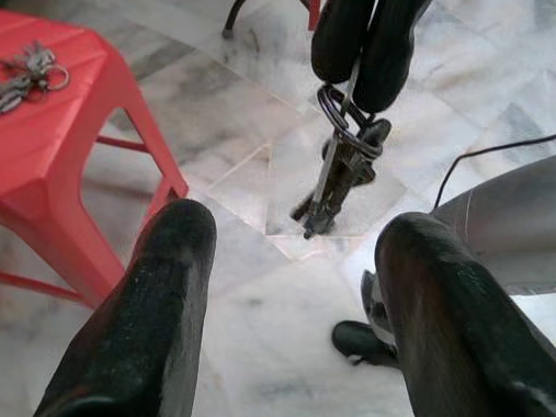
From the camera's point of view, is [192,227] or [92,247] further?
[92,247]

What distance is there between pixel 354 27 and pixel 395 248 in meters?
0.065

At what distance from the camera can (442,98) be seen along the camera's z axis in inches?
44.48

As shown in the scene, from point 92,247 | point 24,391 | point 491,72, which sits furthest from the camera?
point 491,72

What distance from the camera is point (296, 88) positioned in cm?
110.2

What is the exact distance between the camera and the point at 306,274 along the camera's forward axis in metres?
0.897

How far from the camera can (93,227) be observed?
60.7 centimetres

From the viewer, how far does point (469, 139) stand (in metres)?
1.077

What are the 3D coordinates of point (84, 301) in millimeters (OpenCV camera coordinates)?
(-315, 151, 722)

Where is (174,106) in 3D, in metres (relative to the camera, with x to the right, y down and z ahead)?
(-0.244, -0.240, 1.060)

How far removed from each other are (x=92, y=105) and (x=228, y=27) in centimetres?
71.7

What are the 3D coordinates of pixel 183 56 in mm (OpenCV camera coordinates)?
(-238, -383, 1129)

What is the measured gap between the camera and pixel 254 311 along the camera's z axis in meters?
0.860

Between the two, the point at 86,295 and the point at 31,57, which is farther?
the point at 86,295

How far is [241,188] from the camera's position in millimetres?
975

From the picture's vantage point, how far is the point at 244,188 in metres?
0.976

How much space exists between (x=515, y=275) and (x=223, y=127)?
797mm

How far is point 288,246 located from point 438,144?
0.443 m

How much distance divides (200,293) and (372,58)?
84 millimetres

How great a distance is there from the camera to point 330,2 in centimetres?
12.7

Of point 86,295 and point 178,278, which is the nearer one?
point 178,278

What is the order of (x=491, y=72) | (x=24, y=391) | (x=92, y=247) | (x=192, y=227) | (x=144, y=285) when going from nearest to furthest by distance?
1. (x=144, y=285)
2. (x=192, y=227)
3. (x=92, y=247)
4. (x=24, y=391)
5. (x=491, y=72)

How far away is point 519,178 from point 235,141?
29.93 inches
